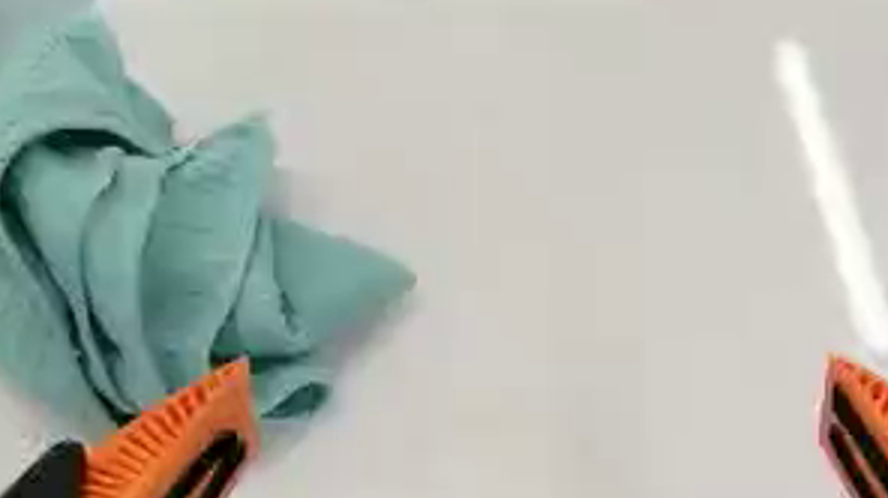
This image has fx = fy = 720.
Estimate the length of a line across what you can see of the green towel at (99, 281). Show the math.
Physical size ≈ 14.3 cm
Opposite edges: (0, 375), (266, 124)
Size in the image = √((266 - 0)² + (375 - 124)²) = 366 px
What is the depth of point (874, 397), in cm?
15.5
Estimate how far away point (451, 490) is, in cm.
23.5
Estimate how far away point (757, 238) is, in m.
0.320
